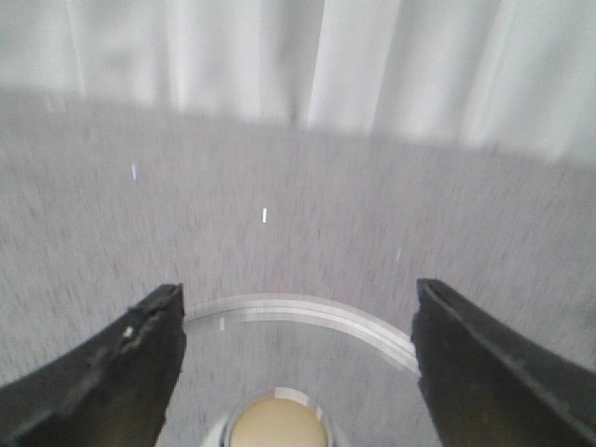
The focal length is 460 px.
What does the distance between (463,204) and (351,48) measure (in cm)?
19.5

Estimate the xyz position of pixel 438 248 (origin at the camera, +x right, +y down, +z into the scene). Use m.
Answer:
(0.115, 0.036, 0.379)

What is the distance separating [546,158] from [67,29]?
0.557m

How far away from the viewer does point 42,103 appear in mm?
558

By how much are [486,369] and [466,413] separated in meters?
0.013

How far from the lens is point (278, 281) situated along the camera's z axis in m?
0.336

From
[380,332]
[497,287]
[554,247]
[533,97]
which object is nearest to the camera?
[380,332]

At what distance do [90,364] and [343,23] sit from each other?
449 mm

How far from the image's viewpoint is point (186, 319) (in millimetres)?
303

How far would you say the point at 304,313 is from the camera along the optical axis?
312 mm

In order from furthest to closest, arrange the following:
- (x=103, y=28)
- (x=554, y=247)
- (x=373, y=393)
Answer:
(x=103, y=28), (x=554, y=247), (x=373, y=393)

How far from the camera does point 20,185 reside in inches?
16.49

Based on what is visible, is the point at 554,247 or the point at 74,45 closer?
the point at 554,247

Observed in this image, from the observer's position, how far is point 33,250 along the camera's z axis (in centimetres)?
34.8

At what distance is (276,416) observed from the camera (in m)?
0.183

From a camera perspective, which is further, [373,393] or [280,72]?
[280,72]

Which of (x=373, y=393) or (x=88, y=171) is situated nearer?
(x=373, y=393)

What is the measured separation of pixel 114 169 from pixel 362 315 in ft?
0.933

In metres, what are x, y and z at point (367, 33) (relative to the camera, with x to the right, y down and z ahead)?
(0.069, -0.173, 0.463)

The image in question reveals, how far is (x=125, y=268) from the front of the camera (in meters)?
0.338

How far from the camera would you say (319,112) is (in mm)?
535

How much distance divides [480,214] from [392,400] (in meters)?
0.219

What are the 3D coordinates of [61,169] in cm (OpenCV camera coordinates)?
(-22.7, -3.5, 44.5)
